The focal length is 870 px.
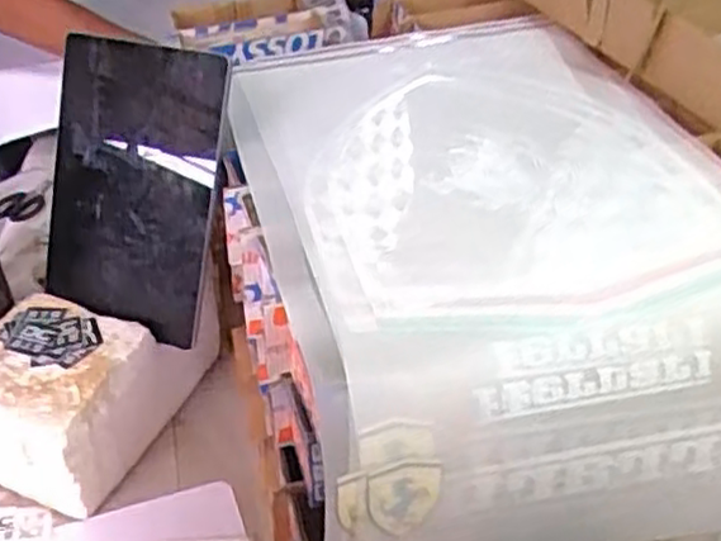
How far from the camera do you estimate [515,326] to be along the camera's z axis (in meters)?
0.544

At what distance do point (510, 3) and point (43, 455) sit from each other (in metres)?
0.628

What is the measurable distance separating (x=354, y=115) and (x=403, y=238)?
0.198 meters

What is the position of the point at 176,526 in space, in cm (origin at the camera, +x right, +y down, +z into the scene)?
(-15.0, 21.0, 70.1)

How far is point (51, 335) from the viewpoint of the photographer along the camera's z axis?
2.376 ft

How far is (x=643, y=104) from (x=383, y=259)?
0.304m

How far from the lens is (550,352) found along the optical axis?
54.1 centimetres

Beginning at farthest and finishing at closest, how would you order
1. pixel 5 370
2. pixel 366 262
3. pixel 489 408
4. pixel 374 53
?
pixel 374 53
pixel 5 370
pixel 366 262
pixel 489 408

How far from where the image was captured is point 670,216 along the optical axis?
60.9 cm

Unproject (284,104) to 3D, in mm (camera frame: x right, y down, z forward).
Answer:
(-71, -155, 809)

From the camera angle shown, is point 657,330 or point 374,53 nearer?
point 657,330

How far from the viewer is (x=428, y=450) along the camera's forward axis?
526mm

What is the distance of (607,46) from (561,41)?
4.1cm

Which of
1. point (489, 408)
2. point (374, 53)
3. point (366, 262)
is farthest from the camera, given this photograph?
point (374, 53)

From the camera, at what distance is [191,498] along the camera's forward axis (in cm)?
71.3

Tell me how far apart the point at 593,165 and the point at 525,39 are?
251mm

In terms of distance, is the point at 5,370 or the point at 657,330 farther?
the point at 5,370

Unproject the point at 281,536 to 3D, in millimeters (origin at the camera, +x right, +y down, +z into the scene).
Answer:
(-59, 200, 652)

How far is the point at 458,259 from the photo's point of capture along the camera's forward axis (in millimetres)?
592

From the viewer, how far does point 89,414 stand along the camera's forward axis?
684 millimetres

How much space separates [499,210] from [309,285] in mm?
156

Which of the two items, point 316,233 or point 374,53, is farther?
point 374,53

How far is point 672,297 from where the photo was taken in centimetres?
56.6
